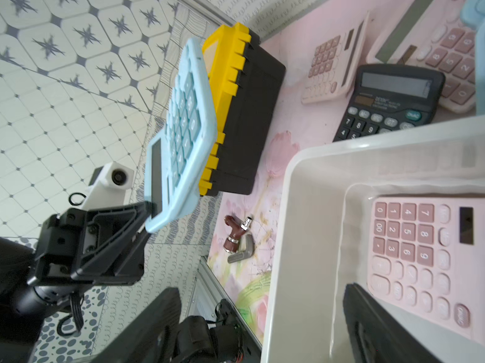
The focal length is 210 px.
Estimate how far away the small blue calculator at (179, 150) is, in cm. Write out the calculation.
Real size ≈ 15.1 cm
Endpoints: (156, 231), (204, 64)
Size in pixels = √((204 - 156)² + (231 - 64)²) = 174 px
Depth = focal length · real size / size in pixels = 210 · 15.1 / 174 = 18.2 cm
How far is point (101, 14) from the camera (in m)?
0.505
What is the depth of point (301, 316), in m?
0.240
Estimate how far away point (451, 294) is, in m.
0.201
